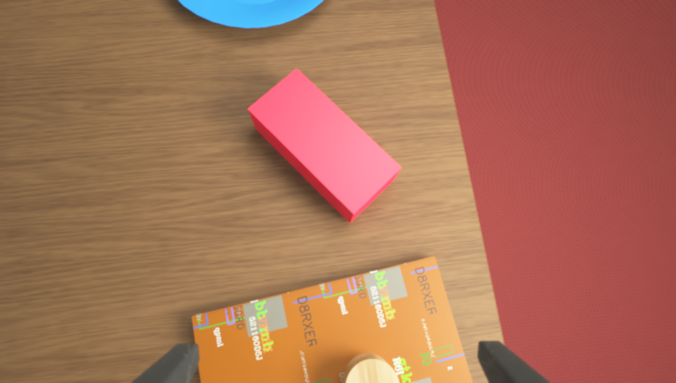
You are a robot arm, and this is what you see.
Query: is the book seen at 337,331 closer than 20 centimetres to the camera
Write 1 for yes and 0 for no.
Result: 0
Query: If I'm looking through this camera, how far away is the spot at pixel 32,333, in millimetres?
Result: 304 millimetres.
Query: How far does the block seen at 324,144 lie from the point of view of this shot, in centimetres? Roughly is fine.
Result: 31 centimetres.
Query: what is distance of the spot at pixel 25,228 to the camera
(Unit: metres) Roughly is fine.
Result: 0.32 metres.
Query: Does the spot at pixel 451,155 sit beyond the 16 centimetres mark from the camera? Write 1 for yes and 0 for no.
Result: 1
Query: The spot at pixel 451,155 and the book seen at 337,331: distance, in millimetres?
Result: 190 millimetres.
